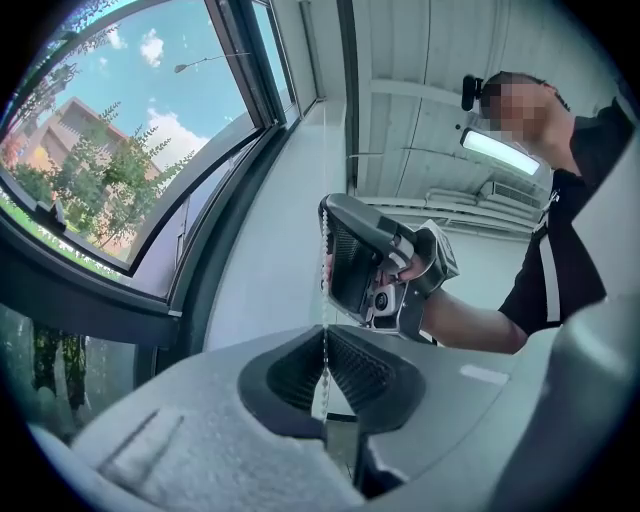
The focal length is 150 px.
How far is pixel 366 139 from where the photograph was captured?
3.828 feet

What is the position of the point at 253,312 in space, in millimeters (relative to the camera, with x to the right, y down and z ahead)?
(-131, 116, 269)

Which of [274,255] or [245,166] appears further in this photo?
[245,166]

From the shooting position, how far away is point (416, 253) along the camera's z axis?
0.147m

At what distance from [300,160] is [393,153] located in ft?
4.859

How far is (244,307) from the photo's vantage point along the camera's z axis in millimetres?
276

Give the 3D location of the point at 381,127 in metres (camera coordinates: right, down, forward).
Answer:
(0.591, -1.227, 1.166)

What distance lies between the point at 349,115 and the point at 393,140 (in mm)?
517

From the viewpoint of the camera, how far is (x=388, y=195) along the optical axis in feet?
6.375

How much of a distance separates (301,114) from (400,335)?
993 millimetres

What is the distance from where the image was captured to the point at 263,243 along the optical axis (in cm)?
33.6

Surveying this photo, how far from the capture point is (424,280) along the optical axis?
0.433ft

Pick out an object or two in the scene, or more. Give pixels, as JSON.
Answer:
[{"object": "chain", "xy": [324, 291]}]

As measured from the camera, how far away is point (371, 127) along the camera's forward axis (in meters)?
1.189

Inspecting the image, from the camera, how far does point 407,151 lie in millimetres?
1318

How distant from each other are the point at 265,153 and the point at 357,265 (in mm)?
523

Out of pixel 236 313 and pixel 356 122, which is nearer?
pixel 236 313

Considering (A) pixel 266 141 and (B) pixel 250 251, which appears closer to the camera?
(B) pixel 250 251
